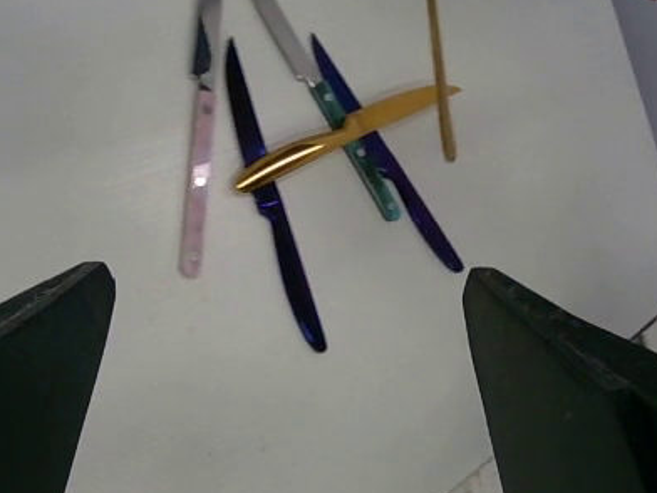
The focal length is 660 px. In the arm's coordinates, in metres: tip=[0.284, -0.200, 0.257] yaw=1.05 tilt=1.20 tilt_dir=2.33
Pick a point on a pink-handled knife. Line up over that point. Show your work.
Pink-handled knife: pixel (196, 155)
Spot straight below the gripper: (34, 319)
Offset right in the picture ≈ 0.083 m
Offset up in the picture ≈ 0.101 m
Picture right, in the arm's axes = (cos(yaw), sin(yaw)) = (cos(1.05), sin(1.05)) = (0.498, 0.867)
Picture up, in the arm's axes = (-sin(yaw), cos(yaw)) = (-0.867, 0.498)
Move = offset right · picture right + offset up · picture up = 0.083 · (0.498, 0.867) + 0.101 · (-0.867, 0.498) = (-0.046, 0.122) m
New position = tip + move = (0.284, -0.200) + (-0.046, 0.122) = (0.238, -0.078) m
Distance to move = √((-0.046)² + 0.122²) = 0.130 m
Lined up already (within 0.02 m)? 0.130 ≥ 0.02, so no
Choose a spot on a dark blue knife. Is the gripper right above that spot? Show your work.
Dark blue knife: pixel (282, 240)
Spot straight below the gripper: (34, 319)
Offset right in the picture ≈ 0.146 m
Offset up in the picture ≈ 0.055 m
Picture right, in the arm's axes = (cos(yaw), sin(yaw)) = (cos(1.05), sin(1.05)) = (0.498, 0.867)
Picture up, in the arm's axes = (-sin(yaw), cos(yaw)) = (-0.867, 0.498)
Move = offset right · picture right + offset up · picture up = 0.146 · (0.498, 0.867) + 0.055 · (-0.867, 0.498) = (0.025, 0.154) m
New position = tip + move = (0.284, -0.200) + (0.025, 0.154) = (0.309, -0.046) m
Distance to move = √(0.025² + 0.154²) = 0.156 m
Lined up (within 0.02 m)? 0.156 ≥ 0.02, so no
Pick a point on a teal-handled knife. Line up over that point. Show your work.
Teal-handled knife: pixel (336, 111)
Spot straight below the gripper: (34, 319)
Offset right in the picture ≈ 0.185 m
Offset up in the picture ≈ 0.150 m
Picture right, in the arm's axes = (cos(yaw), sin(yaw)) = (cos(1.05), sin(1.05)) = (0.498, 0.867)
Picture up, in the arm's axes = (-sin(yaw), cos(yaw)) = (-0.867, 0.498)
Move = offset right · picture right + offset up · picture up = 0.185 · (0.498, 0.867) + 0.150 · (-0.867, 0.498) = (-0.038, 0.235) m
New position = tip + move = (0.284, -0.200) + (-0.038, 0.235) = (0.246, 0.035) m
Distance to move = √((-0.038)² + 0.235²) = 0.238 m
Lined up already (within 0.02 m)? 0.238 ≥ 0.02, so no
